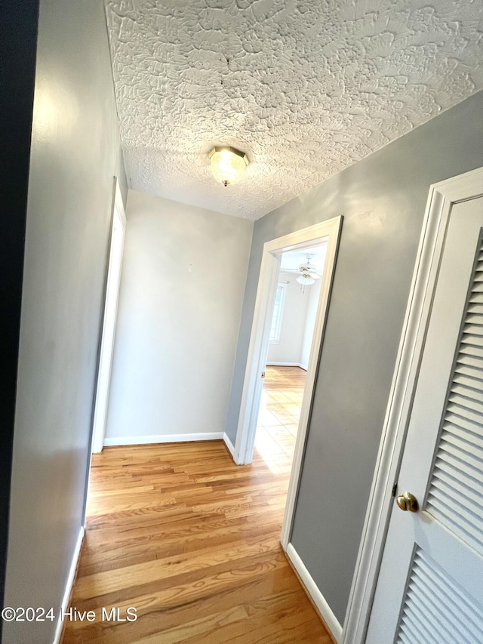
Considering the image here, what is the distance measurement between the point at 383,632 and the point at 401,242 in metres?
1.55

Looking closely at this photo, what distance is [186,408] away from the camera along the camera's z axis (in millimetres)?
2594

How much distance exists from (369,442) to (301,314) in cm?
592

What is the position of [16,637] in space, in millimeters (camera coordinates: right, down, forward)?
(-515, 723, 580)

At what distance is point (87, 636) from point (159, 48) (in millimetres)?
2314

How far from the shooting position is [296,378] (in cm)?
571

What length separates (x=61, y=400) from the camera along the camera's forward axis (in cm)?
81

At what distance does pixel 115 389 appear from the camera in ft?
7.61

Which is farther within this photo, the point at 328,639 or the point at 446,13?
the point at 328,639

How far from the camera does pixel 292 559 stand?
149cm

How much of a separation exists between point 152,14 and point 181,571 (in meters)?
2.36

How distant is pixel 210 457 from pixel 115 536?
1013 mm

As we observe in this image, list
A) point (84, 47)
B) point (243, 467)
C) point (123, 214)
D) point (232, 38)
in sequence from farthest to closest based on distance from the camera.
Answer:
point (243, 467), point (123, 214), point (232, 38), point (84, 47)

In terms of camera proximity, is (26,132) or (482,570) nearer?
(26,132)

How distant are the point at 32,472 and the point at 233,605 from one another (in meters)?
1.34

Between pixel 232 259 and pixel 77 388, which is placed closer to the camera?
pixel 77 388

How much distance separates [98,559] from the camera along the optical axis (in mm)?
1391

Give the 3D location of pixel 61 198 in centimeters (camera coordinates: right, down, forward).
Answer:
(-44, -30, 61)

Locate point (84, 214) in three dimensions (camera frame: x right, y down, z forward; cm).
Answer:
(-53, -36, 85)

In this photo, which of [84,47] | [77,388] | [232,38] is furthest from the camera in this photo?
[77,388]

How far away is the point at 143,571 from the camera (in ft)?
4.47

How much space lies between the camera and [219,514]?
1.79 meters

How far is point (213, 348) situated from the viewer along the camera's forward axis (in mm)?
2604
